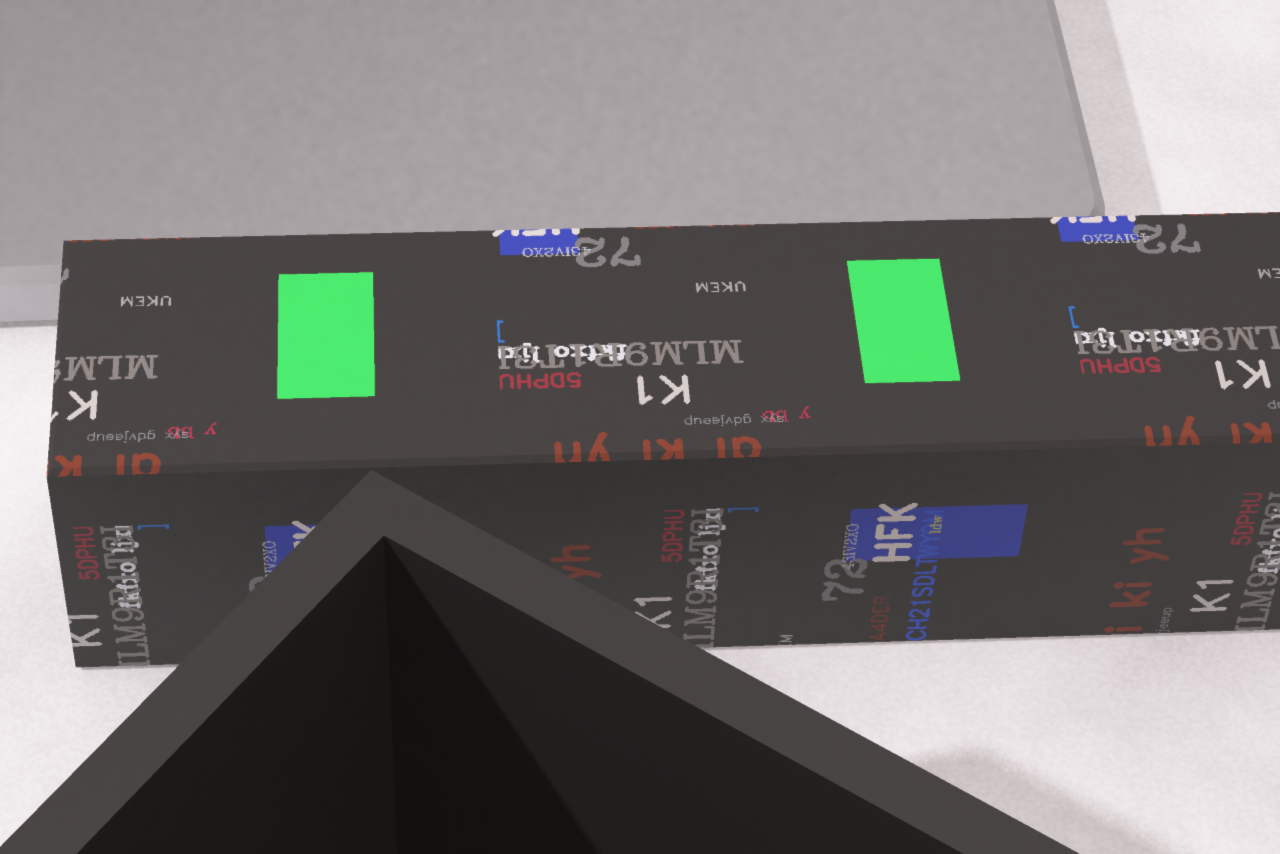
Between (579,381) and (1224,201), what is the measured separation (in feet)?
0.46

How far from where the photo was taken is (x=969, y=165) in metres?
0.54

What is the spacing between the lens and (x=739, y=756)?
15.11 inches

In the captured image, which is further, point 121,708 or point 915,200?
point 915,200

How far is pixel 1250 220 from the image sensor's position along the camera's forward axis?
0.48m

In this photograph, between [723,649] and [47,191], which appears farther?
[47,191]

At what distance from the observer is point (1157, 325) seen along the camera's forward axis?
47.1 centimetres

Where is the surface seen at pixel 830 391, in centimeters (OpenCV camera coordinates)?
(2.6, -0.5, 46.0)

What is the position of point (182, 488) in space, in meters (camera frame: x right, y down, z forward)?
(-0.061, 0.008, 0.450)

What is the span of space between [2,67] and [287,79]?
4.6cm

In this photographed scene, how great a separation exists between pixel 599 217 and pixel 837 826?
0.17 metres

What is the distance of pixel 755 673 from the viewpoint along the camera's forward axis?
0.48 metres

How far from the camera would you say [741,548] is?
18.38 inches

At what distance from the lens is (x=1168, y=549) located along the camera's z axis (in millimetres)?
473

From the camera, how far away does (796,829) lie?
1.268 feet

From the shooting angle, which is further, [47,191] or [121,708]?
[47,191]

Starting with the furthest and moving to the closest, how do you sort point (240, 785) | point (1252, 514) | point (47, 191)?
point (47, 191) → point (1252, 514) → point (240, 785)

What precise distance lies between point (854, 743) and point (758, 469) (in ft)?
0.27

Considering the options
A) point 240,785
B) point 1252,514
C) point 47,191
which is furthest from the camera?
point 47,191

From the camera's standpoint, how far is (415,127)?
0.54 meters

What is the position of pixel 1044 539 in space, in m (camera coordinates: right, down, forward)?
(0.057, 0.016, 0.470)

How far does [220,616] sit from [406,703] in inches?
2.32

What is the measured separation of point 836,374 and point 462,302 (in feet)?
0.17
